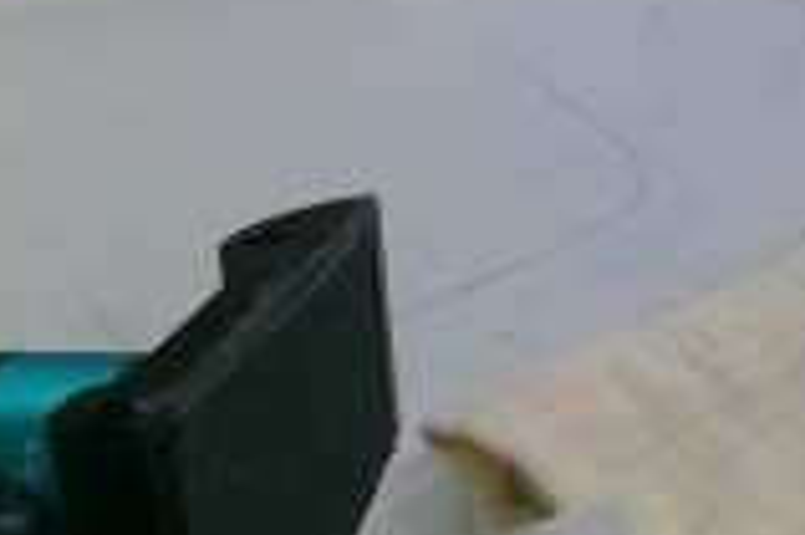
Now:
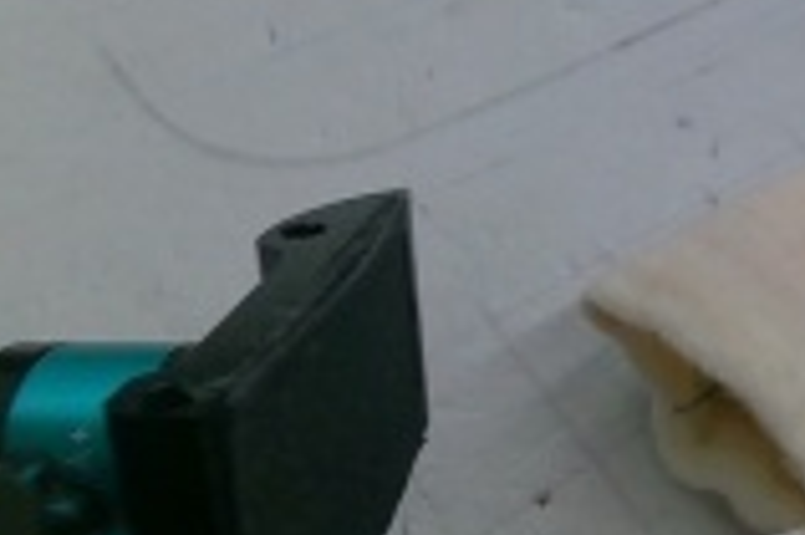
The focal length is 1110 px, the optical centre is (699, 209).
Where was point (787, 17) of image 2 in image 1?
[586, 266]
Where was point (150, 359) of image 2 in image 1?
on the gripper
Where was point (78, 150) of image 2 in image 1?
hidden
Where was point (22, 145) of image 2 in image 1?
hidden
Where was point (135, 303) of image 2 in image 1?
hidden
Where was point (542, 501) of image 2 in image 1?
out of view
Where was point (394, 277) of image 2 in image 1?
on the gripper
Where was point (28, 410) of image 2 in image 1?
on the gripper
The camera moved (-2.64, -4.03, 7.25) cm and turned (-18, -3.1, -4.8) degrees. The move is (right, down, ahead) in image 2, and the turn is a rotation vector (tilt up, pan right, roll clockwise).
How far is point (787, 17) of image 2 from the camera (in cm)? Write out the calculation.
In image 1: (586, 266)
Lens distortion: small
Corrected for the turn = (586, 266) rotated by (18, 3.1, 4.8) degrees = (654, -96)
Shift in x = 654 - 787 = -133 px
Pixels from centre = 654 - 699 = -45 px
Depth = (focal length * move right - pixels from centre * move ahead) / shift = (1110 * (-2.64) - (-45) * 7.25) / (-133) = (-2930.4 - (-326.25)) / (-133) = -2604.15 / (-133) = 19.6 cm
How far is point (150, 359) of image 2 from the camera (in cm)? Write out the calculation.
In image 1: it moves with the camera, so can't triangulate
Depth by eye ≈ 7.9 cm
